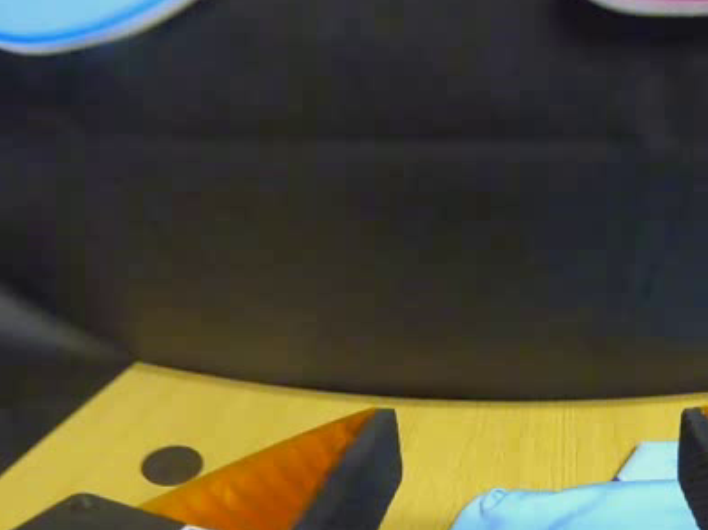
how far pixel (535, 163) from the black cloth wall at (551, 223)
[centimetres] Answer: 3.9 centimeters.
Which of pixel (544, 512) and pixel (650, 165) is at the greater distance from the camera? Answer: Pixel (544, 512).
the depth at the black cloth wall at (551, 223)? [centimetres] Answer: 28.0 centimeters.
Relative to the camera, is pixel (312, 366) farther off than pixel (660, 29)? Answer: Yes.
